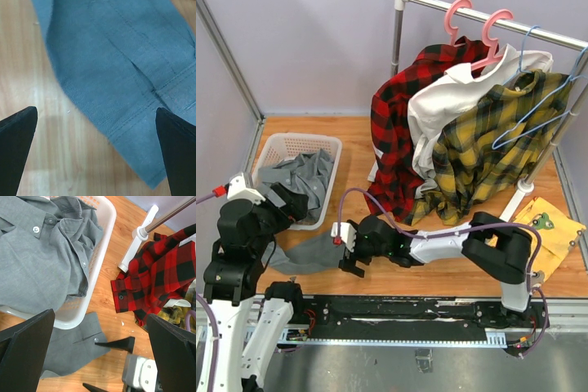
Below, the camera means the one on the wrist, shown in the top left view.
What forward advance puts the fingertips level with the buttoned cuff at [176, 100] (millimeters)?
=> approx. 24 millimeters
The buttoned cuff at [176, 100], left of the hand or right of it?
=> right
